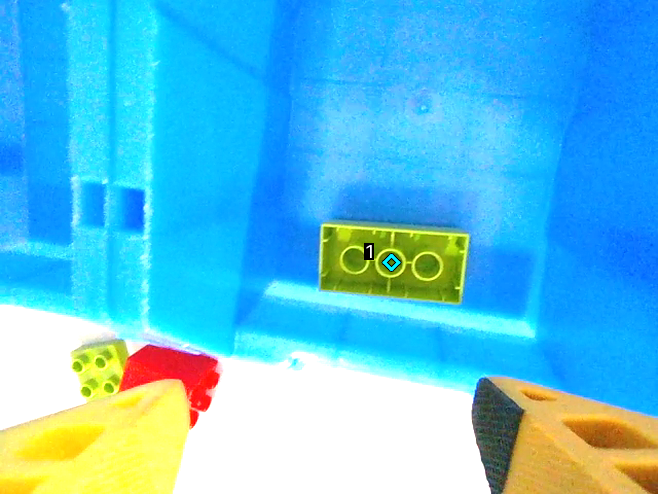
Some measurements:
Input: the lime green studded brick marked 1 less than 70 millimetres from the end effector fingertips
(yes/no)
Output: no
